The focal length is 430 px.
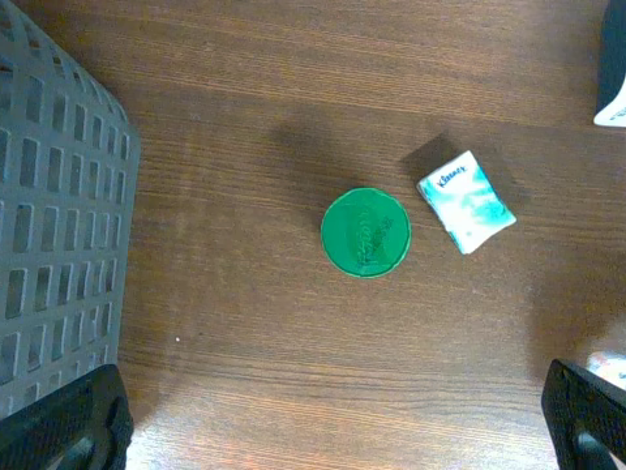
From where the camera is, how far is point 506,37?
38.4 cm

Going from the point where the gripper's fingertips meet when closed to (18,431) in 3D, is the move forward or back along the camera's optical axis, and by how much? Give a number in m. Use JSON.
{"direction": "back", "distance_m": 0.027}

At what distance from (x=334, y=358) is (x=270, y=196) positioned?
162 mm

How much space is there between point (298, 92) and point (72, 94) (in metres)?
0.189

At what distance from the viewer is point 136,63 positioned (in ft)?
1.365

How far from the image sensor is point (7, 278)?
24.3cm

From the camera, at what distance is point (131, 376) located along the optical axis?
0.409 metres

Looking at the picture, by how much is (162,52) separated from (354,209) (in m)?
0.257

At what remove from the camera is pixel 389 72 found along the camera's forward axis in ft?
1.291

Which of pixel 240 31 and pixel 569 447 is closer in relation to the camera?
pixel 569 447

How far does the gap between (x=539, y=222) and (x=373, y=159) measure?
0.535ft

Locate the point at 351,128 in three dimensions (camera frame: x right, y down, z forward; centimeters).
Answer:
(3.7, -10.0, 39.6)

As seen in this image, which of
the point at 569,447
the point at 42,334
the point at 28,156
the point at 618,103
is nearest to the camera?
the point at 569,447

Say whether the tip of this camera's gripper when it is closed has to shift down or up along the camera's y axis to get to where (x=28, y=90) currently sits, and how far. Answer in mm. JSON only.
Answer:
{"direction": "up", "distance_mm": 114}

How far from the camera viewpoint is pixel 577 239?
37.3 centimetres

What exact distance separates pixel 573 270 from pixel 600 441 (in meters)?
0.352

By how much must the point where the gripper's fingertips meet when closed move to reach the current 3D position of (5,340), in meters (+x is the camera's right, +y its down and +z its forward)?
(-0.178, 0.025, 0.153)

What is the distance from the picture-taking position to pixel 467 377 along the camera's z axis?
1.244 ft

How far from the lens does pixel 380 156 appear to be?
1.287 feet

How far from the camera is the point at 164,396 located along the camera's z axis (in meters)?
0.405

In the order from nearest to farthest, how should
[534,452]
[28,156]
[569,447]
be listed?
[569,447], [28,156], [534,452]

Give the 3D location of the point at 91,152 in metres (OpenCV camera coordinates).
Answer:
(-0.164, -0.062, 0.323)

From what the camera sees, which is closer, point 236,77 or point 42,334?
point 42,334

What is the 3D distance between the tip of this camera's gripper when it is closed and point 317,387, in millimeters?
316

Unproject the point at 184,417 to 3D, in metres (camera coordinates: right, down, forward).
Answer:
(-0.120, 0.171, 0.403)

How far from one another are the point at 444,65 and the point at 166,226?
0.991 ft
